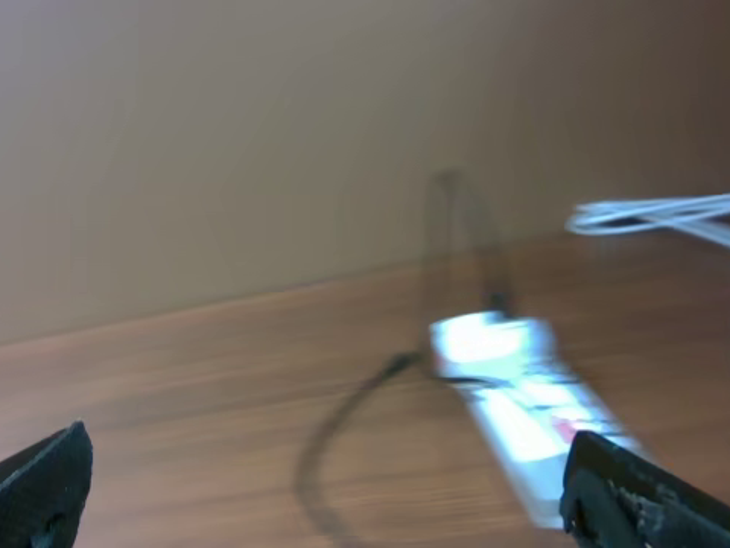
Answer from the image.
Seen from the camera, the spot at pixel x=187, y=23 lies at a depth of 50.6 centimetres.
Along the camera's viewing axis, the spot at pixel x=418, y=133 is 58.0 centimetres out.
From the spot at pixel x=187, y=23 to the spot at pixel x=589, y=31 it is 43.6 centimetres.
